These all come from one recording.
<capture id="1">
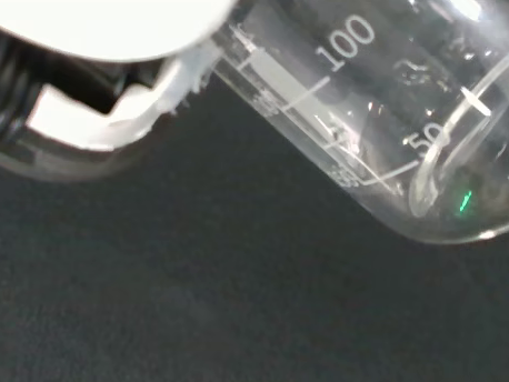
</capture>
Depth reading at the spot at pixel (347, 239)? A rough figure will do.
It's about 24 cm away.

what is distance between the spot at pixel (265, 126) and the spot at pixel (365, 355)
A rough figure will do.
roughly 9 cm

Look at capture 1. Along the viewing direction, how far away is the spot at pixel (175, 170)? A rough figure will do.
I'd estimate 24 cm.

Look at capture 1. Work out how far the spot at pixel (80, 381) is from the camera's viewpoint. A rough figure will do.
23 cm.

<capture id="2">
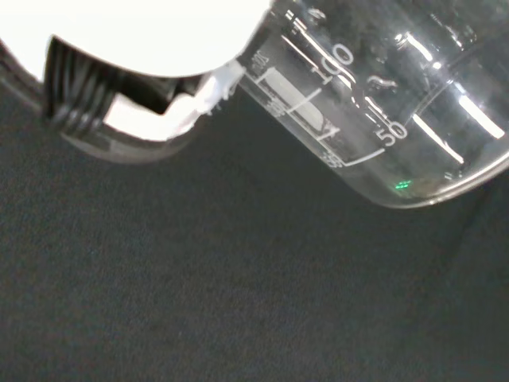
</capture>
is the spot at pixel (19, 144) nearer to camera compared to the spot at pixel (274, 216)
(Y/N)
Y

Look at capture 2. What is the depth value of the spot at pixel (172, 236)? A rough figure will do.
The depth is 27 cm.

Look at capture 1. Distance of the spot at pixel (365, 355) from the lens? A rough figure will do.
Roughly 24 cm.

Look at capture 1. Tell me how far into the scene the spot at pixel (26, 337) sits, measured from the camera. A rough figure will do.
Roughly 23 cm from the viewpoint.

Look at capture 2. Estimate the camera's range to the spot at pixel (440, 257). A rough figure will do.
About 31 cm.

